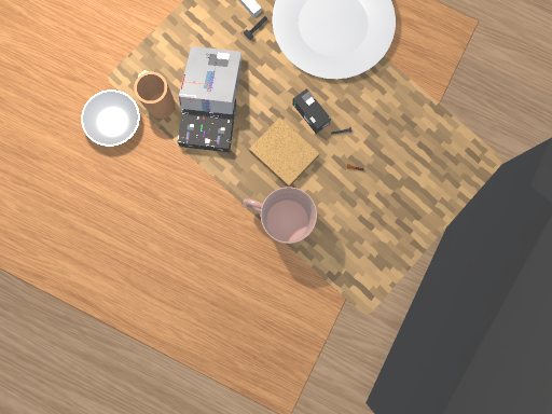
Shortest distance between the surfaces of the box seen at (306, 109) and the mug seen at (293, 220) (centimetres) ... 12.1
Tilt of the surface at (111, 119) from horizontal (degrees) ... 0
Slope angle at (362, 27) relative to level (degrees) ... 1
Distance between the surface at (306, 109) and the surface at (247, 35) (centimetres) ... 17.8
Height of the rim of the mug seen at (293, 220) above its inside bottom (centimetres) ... 8.1
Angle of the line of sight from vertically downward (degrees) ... 8
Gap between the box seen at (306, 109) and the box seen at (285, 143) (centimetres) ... 2.6
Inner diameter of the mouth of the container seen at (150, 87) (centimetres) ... 4.5
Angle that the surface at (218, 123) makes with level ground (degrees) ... 0
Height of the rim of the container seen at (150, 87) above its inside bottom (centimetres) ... 8.6
